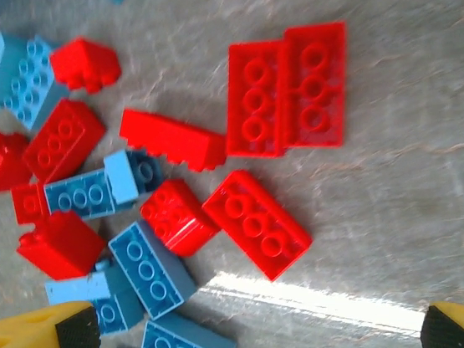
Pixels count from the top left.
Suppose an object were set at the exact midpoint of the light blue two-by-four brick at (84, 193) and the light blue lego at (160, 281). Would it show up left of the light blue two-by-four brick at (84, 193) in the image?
no

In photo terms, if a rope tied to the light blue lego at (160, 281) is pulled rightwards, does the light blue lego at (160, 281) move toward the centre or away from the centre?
toward the centre

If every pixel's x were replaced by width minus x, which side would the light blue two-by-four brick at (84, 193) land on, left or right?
right

